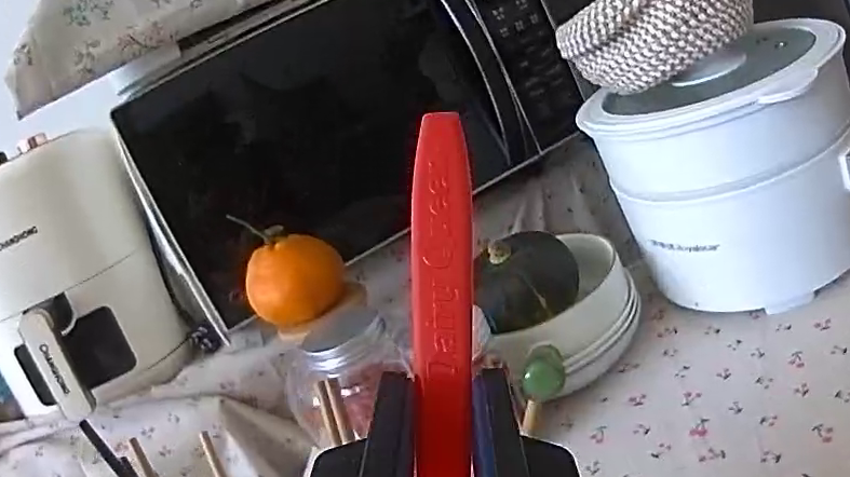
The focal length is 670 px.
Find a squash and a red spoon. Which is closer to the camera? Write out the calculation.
Squash: at (294, 278), depth ≈ 51.0 cm
Red spoon: at (444, 195), depth ≈ 12.3 cm
Depths: 12.3 < 51.0
Answer: red spoon
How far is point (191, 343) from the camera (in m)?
0.693
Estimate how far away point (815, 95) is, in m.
0.401
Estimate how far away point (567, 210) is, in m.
0.760
